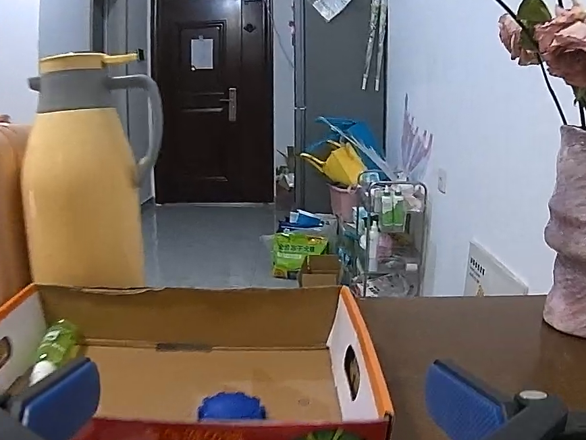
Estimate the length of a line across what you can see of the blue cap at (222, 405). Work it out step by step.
Actual span ≈ 4.9 cm
Edge pixels: (199, 406), (261, 405)
Span in the image = √((261 - 199)² + (406 - 405)²) = 62 px
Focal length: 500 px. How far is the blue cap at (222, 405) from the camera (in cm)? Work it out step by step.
Depth = focal length × actual span / span in the image = 500 × 4.9 / 62 = 39.5 cm
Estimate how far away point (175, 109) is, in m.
4.632
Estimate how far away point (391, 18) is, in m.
2.625
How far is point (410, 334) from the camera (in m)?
0.541
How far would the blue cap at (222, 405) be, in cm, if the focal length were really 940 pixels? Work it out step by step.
Depth = focal length × actual span / span in the image = 940 × 4.9 / 62 = 74.3 cm
